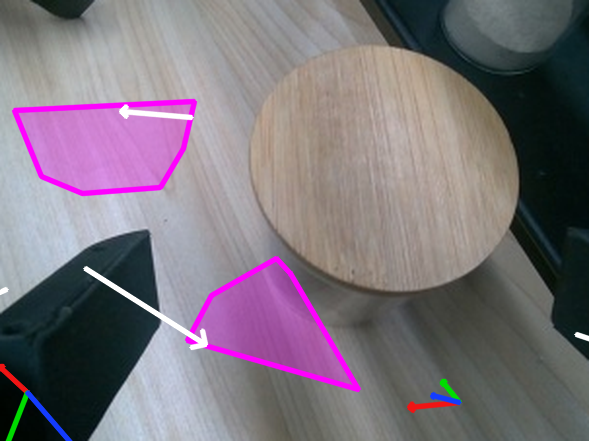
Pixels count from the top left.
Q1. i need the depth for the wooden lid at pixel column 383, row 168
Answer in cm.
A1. 10.3

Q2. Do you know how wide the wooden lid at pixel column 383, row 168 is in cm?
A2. 6.6

